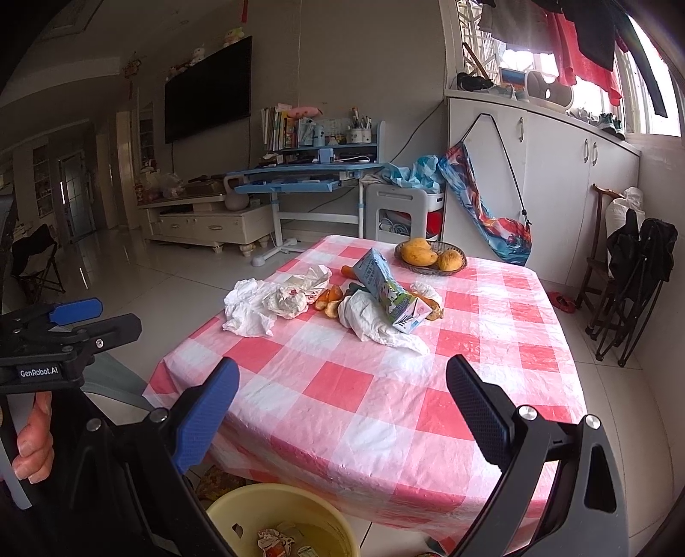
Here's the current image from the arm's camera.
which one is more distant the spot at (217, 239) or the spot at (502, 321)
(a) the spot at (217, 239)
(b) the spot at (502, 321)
a
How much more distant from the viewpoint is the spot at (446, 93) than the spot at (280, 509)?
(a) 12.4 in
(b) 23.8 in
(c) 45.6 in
b
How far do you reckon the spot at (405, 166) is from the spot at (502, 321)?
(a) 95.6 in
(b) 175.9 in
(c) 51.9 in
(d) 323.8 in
c
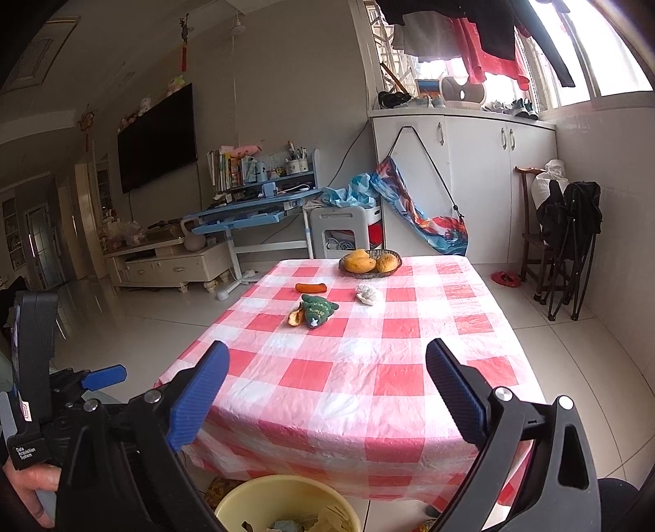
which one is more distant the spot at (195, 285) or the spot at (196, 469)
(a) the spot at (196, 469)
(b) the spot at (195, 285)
b
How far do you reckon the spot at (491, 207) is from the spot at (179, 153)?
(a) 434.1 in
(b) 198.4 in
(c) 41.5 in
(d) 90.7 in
d
